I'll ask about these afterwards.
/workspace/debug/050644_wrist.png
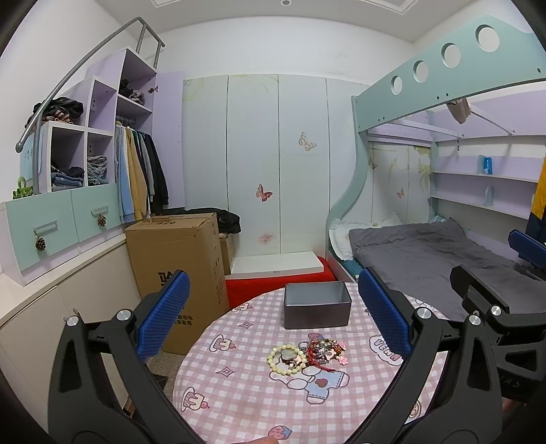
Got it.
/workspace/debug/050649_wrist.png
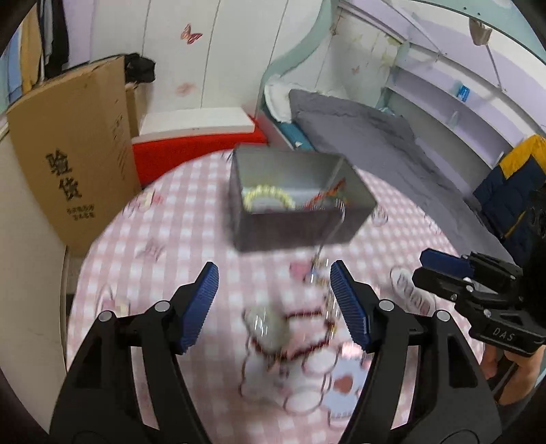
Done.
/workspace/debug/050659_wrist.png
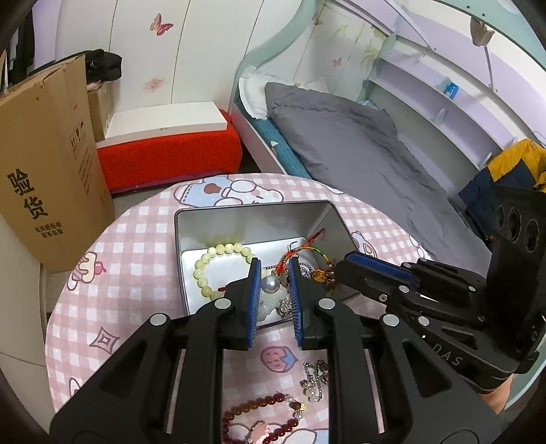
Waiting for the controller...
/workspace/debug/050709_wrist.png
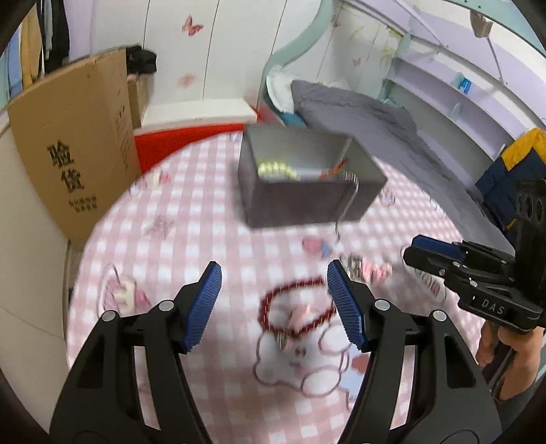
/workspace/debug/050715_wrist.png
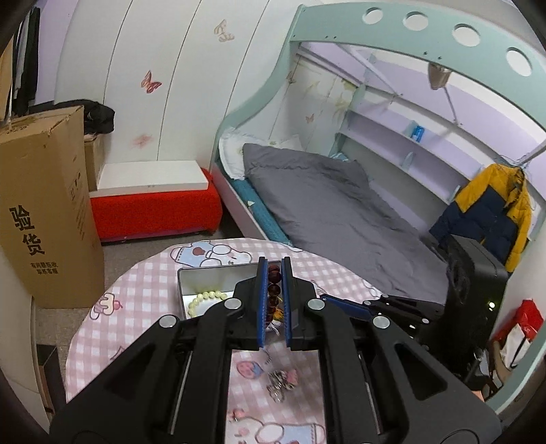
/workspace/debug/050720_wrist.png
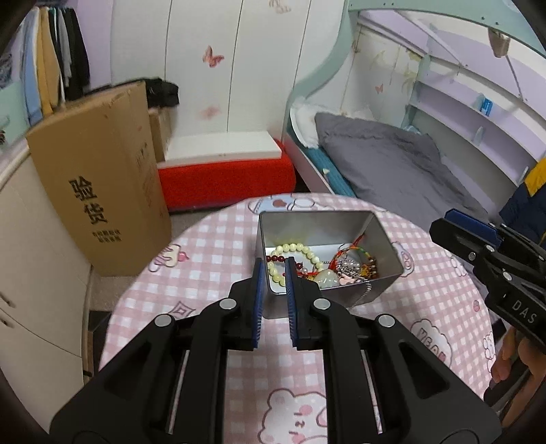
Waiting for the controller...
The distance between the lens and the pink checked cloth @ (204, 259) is 9 in.
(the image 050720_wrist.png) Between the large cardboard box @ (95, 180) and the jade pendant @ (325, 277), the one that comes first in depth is the jade pendant.
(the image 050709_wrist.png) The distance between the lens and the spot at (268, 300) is 6 in.
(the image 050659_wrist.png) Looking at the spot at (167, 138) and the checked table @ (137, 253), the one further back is the spot at (167, 138).
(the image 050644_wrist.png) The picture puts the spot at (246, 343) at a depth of 14 in.
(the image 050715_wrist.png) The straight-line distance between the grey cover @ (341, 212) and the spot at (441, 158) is 35 in.
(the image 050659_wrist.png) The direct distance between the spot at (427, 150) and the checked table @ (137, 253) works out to 68 in.
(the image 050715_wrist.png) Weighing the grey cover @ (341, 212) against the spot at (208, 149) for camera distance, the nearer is the grey cover @ (341, 212).
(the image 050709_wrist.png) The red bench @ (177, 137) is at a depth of 37 in.
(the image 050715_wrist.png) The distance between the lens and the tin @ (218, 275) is 10 in.
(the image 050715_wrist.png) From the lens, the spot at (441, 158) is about 43 in away.
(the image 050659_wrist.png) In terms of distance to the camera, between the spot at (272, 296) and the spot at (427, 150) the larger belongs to the spot at (427, 150).
